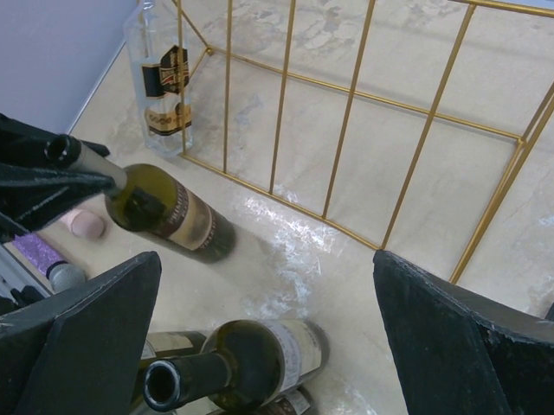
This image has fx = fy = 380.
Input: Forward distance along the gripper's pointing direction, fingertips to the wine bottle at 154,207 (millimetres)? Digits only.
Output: 182
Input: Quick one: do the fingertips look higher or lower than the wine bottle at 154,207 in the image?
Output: lower
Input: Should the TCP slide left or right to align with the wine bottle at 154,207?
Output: left
